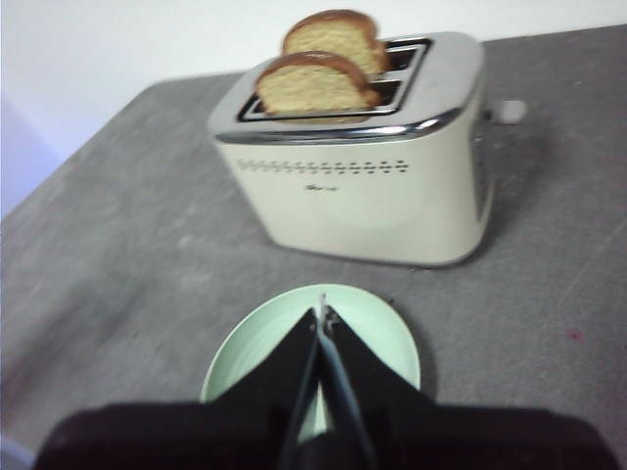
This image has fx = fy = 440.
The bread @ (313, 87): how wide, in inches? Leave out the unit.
1.8
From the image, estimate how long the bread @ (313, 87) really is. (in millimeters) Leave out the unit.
99
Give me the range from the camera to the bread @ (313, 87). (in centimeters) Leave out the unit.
36.8
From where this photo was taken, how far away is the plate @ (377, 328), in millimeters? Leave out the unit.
416
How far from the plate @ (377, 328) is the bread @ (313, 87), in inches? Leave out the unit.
8.8
